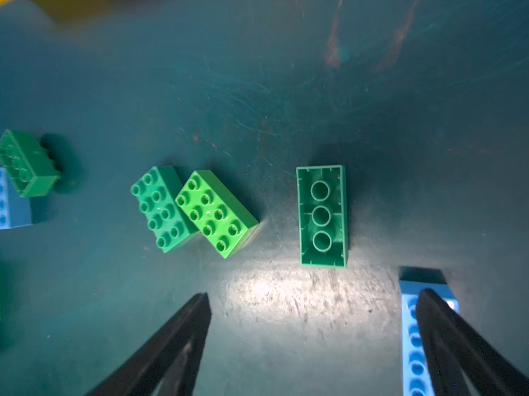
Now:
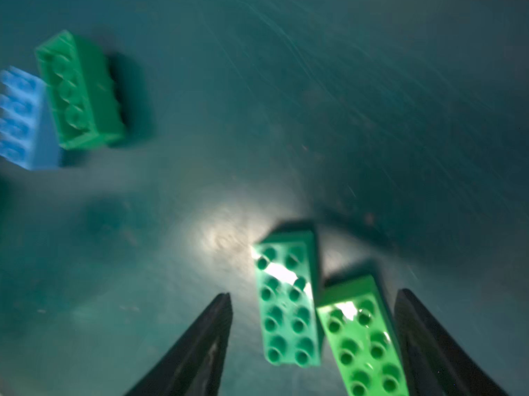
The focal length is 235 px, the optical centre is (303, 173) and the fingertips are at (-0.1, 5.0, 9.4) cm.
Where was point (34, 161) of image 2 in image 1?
[11, 220]
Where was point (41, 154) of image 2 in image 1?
[16, 215]
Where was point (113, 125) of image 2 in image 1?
[50, 171]
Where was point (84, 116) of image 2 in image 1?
[28, 172]
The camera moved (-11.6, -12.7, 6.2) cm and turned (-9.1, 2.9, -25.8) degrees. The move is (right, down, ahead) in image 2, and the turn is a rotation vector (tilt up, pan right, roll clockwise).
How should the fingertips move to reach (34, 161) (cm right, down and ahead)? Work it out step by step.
In image 1: (11, 220)
Lens distortion: small
Corrected for the turn = (11, 220) rotated by (9.1, -2.9, 25.8) degrees = (-11, 39)
Shift in y = 39 - 161 = -122 px
Pixels from centre = 39 - 173 = -134 px
Depth = (focal length * move down - pixels from centre * move ahead) / shift = (235 * (-12.7) - (-134) * 6.2) / (-122) = (-2984.5 - (-830.8)) / (-122) = -2153.7 / (-122) = 17.7 cm
Right of the camera ≈ -20.4 cm
Down from the camera ≈ -0.8 cm
Offset = (right, down, depth) - fingertips = (-20.4, -0.8, 17.7) - (-0.1, 5.0, 9.4) = (-20.3, -5.8, 8.3) cm
Between the fingers? no
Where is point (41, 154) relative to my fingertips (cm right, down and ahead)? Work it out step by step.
In image 1: (16, 215)
Lens distortion: small
Corrected for the turn = (16, 215) rotated by (9.1, -2.9, 25.8) degrees = (-5, 36)
Shift in y = 36 - 154 = -118 px
Pixels from centre = 36 - 173 = -137 px
Depth = (focal length * move down - pixels from centre * move ahead) / shift = (235 * (-12.7) - (-137) * 6.2) / (-118) = (-2984.5 - (-849.4)) / (-118) = -2135.1 / (-118) = 18.1 cm
Right of the camera ≈ -20.4 cm
Down from the camera ≈ -1.3 cm
Offset = (right, down, depth) - fingertips = (-20.4, -1.3, 18.1) - (-0.1, 5.0, 9.4) = (-20.3, -6.3, 8.7) cm
Between the fingers? no
